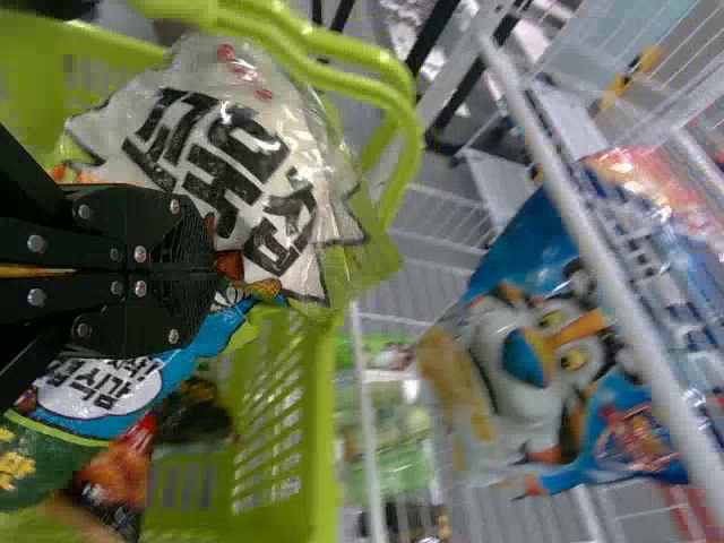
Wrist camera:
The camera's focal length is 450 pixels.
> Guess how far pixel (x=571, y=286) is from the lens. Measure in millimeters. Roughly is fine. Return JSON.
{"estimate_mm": 383}
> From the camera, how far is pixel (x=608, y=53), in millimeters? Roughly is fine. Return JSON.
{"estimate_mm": 1910}
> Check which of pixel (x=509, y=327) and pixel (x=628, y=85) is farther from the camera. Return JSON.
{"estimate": "pixel (x=628, y=85)"}
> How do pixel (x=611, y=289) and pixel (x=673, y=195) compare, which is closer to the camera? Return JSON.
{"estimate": "pixel (x=611, y=289)"}
